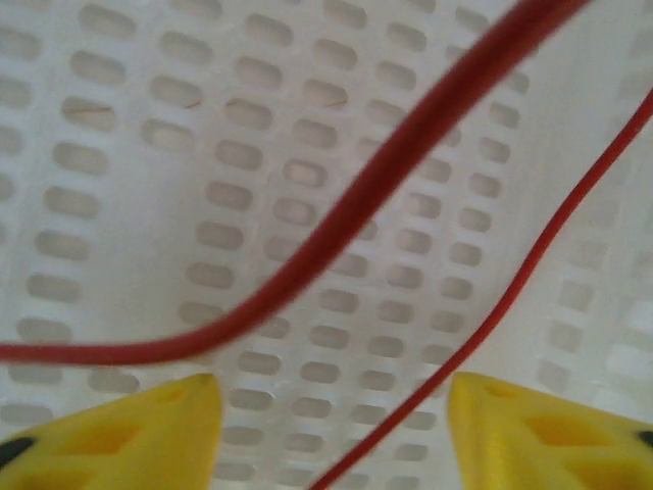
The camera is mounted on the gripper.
If the gripper were to line up with the white perforated plastic basket at x=182, y=137, would it shift left or right? Left
At what distance from the camera does the white perforated plastic basket at x=182, y=137 appear, in cm? Roughly is fine. About 8 cm
From the wrist camera's point of view, how high or low is the white perforated plastic basket at x=182, y=137 relative to the gripper's aim, in cm? Roughly is fine. Up: 6 cm
